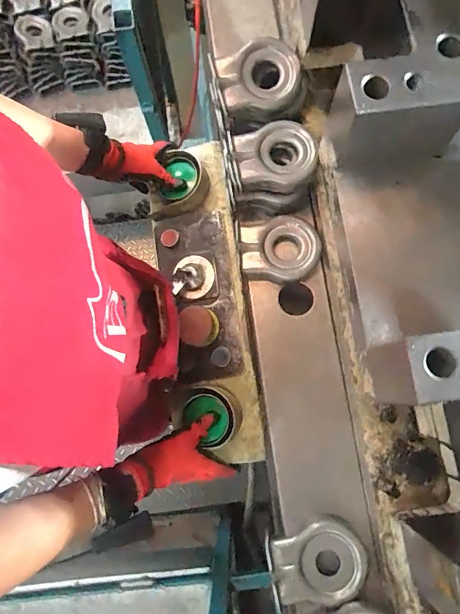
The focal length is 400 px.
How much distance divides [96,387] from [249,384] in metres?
0.32

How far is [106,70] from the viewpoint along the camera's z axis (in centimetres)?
102.4

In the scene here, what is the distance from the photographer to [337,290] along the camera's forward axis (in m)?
0.57

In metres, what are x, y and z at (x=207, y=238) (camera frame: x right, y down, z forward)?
(-0.034, -0.107, 0.619)

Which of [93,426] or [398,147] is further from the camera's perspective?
[398,147]

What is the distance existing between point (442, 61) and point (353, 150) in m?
0.15

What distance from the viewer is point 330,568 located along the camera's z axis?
50.3 centimetres

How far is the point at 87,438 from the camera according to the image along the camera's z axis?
279 millimetres

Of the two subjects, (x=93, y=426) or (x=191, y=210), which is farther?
(x=191, y=210)

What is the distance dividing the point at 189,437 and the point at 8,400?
315mm

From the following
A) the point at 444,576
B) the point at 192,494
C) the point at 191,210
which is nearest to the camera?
the point at 444,576

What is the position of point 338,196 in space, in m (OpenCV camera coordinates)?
(0.131, -0.134, 0.486)

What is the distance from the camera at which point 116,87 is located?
3.494ft

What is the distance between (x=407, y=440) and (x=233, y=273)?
32.7 cm

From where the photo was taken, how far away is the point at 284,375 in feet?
1.92

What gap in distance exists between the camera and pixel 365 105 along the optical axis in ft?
1.26

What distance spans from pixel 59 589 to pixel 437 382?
0.97 meters

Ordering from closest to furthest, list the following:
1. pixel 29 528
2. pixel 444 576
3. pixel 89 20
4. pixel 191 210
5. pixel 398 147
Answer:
pixel 444 576, pixel 29 528, pixel 398 147, pixel 191 210, pixel 89 20

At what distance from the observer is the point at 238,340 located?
0.58 metres

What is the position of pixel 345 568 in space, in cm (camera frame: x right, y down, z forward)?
(14.6, 33.3, 50.9)

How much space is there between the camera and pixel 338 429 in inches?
21.67

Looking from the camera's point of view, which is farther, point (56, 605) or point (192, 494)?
point (192, 494)

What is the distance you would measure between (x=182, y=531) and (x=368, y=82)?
1406 mm
